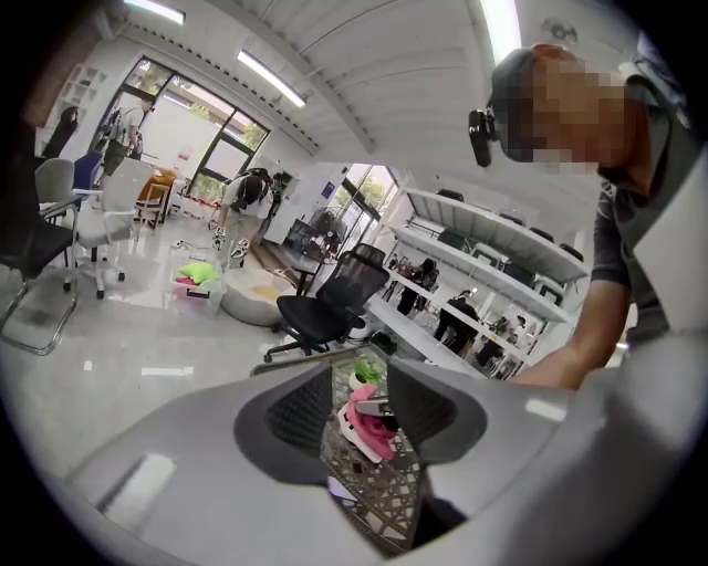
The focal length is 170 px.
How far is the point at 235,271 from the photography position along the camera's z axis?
1.574m

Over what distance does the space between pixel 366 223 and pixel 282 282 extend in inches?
210.28

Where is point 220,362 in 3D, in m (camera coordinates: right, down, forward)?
(-0.902, 0.546, 0.851)

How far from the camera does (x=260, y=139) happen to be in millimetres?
2679

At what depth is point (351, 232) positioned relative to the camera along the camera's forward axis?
6.265m

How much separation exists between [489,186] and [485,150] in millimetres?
489

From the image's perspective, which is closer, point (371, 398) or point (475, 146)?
point (371, 398)

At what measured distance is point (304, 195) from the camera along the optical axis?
390.4cm

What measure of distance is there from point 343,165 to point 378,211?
2913mm

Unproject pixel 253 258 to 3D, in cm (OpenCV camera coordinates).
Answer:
(-182.8, -38.3, 266.1)

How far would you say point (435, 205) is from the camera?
1529 mm

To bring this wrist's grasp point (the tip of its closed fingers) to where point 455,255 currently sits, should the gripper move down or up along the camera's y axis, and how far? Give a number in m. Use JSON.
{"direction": "up", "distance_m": 0.245}

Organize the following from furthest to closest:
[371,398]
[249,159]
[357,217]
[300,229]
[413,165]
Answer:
[357,217] → [300,229] → [249,159] → [413,165] → [371,398]

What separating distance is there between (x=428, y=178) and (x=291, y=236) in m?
5.271

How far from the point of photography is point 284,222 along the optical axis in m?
3.578

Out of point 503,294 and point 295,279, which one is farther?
point 295,279

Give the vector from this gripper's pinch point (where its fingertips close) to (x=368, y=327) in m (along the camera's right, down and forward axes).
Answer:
(0.117, 0.462, 1.627)

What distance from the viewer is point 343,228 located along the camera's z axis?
5290 mm

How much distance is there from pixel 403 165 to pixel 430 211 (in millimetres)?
1162

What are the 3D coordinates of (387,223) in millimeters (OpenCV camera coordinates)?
(303, -557, 1595)

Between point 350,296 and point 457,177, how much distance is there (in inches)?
81.85

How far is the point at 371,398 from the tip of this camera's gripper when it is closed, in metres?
0.305

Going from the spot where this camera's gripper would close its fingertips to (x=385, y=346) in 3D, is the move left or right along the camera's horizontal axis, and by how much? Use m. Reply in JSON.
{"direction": "right", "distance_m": 0.273}

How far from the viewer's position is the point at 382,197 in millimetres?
6569

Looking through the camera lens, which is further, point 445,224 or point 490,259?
point 445,224

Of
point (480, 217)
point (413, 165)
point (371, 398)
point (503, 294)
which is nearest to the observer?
point (371, 398)

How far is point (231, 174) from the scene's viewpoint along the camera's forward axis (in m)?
2.731
